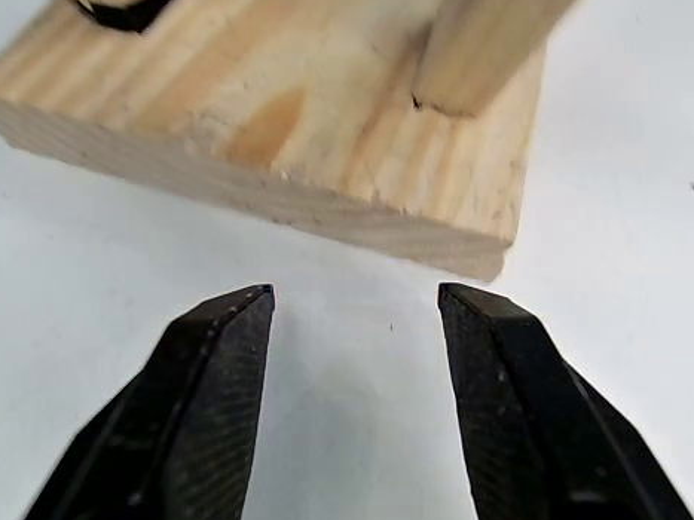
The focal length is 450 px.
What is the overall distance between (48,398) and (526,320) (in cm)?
11.2

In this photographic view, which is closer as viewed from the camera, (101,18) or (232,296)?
(232,296)

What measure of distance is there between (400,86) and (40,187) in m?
0.11

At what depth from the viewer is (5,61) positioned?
0.431ft

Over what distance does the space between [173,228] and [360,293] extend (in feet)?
0.20

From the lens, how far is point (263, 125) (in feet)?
0.41

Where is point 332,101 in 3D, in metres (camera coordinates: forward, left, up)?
(0.129, 0.004, 0.044)

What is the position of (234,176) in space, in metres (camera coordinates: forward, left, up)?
(0.124, 0.031, 0.023)

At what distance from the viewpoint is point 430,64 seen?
4.68 inches

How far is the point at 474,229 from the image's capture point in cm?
11.4

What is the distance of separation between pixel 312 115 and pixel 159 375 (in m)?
0.09

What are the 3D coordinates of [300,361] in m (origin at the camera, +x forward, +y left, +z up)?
(0.115, 0.012, -0.026)

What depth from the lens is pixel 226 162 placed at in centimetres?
12.0

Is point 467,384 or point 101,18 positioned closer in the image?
point 467,384

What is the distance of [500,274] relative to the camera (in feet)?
0.41

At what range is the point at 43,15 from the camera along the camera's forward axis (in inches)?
5.50

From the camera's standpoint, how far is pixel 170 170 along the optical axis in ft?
0.43

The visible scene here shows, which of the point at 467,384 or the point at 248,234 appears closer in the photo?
the point at 467,384

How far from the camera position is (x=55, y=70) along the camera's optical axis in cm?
13.0

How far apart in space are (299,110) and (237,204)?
3.2cm
